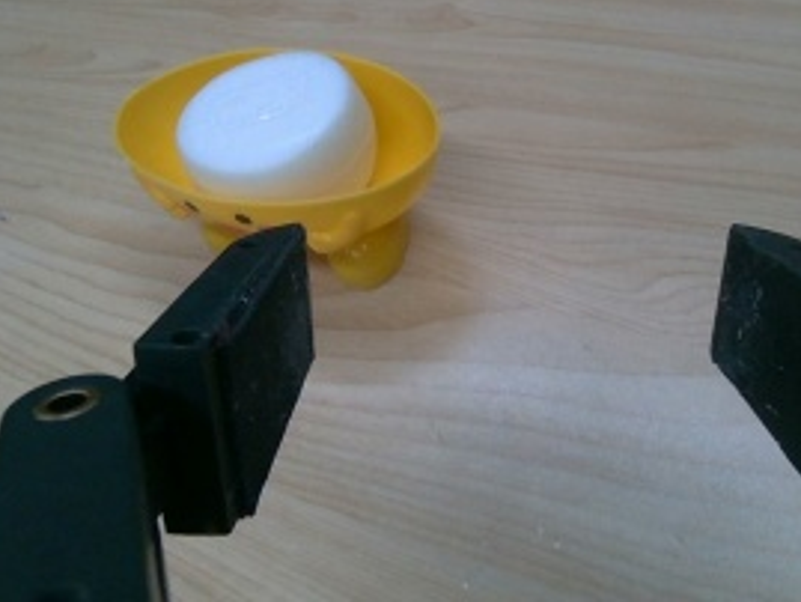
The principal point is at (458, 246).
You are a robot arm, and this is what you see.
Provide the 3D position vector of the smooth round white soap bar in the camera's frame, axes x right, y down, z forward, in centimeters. [-5.9, -3.7, 20.8]
